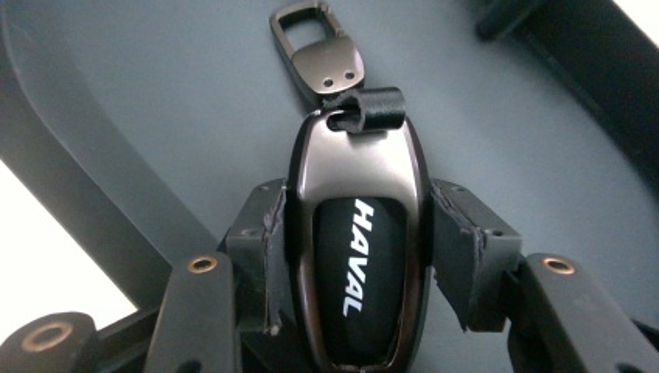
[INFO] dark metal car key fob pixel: x=358, y=257
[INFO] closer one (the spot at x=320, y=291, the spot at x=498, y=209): the spot at x=320, y=291
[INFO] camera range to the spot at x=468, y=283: 0.07 m
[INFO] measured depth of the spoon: not visible
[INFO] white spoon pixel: no white spoon visible
